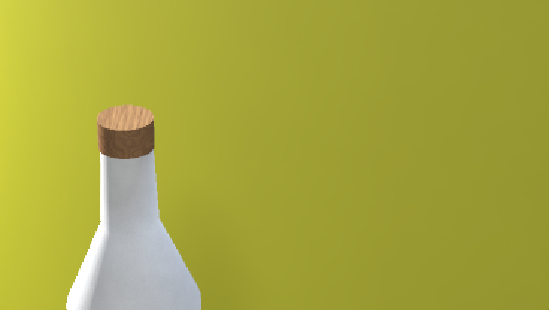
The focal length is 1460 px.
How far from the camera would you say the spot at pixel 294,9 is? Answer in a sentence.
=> The depth is 73.2 cm.
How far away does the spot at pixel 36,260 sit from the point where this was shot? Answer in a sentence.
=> The camera is 100.9 cm from the spot at pixel 36,260.
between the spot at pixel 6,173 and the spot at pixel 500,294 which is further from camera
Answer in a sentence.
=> The spot at pixel 6,173 is the farther one.
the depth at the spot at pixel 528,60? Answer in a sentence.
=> I'd say 63.5 cm.
